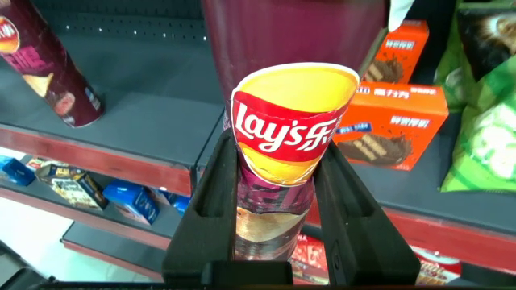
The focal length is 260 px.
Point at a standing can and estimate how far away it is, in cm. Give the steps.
Position in the image: (52, 64)
Edge pixels: (24, 77), (64, 48)
Apparent span = sqrt((64 - 24)^2 + (77 - 48)^2) = 49 px
True span ≈ 6.3 cm
Distance = focal length * true span / apparent span = 260 * 6.3 / 49 = 33.4 cm
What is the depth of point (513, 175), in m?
0.29
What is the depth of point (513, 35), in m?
0.28
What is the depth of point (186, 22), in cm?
55.5
